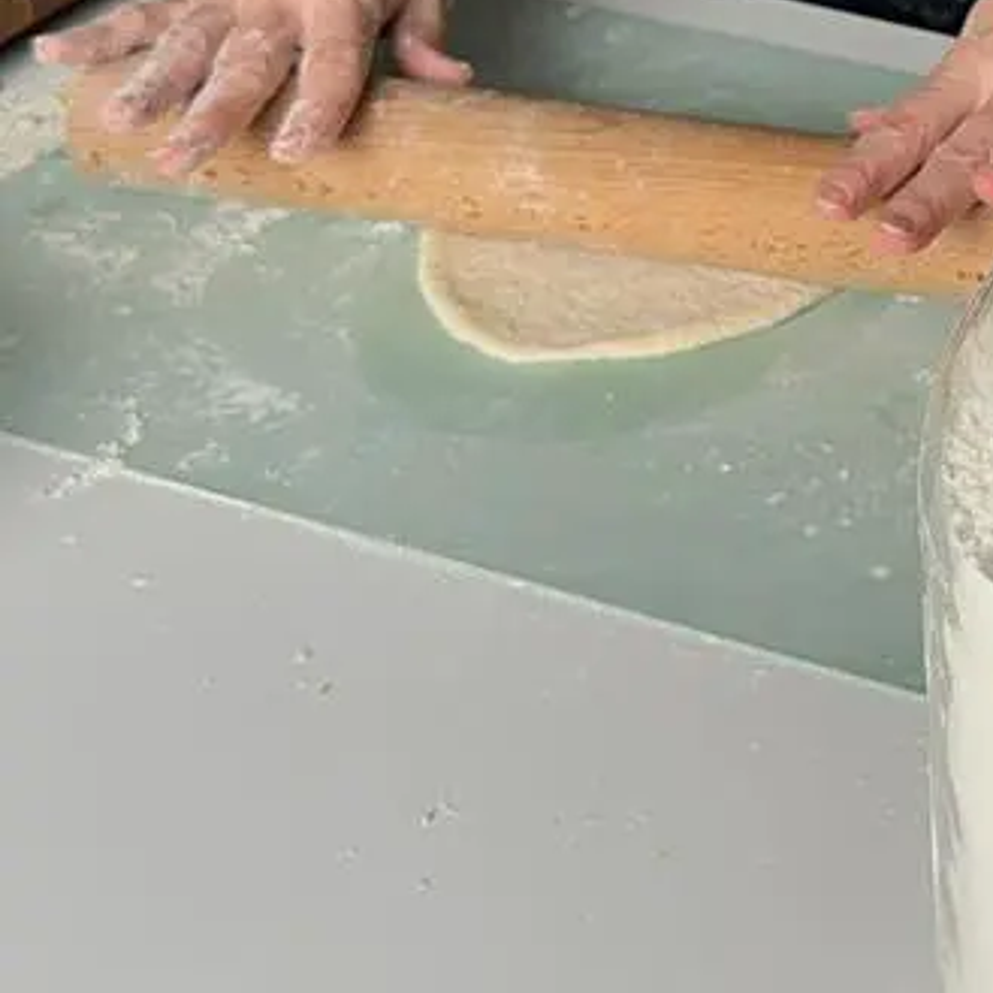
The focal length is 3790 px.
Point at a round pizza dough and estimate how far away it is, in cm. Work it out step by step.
Location: (590, 300)
Edges: (424, 291), (825, 297)
Span in the image = √((825 - 424)² + (297 - 291)²) = 401 px
Actual span ≈ 15.9 cm
Depth = focal length × actual span / span in the image = 3790 × 15.9 / 401 = 150.3 cm
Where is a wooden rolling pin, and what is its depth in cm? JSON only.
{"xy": [568, 185], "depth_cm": 146.9}
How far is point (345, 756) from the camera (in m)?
1.271
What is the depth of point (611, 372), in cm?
146.3
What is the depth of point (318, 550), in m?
1.361
